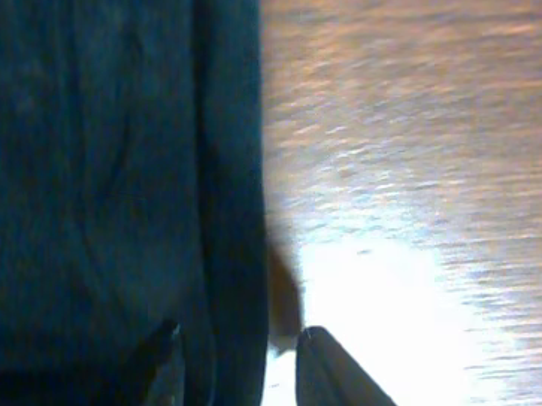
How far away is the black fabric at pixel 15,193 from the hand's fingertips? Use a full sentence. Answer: The separation between the fingertips and the black fabric at pixel 15,193 measures 51 mm.
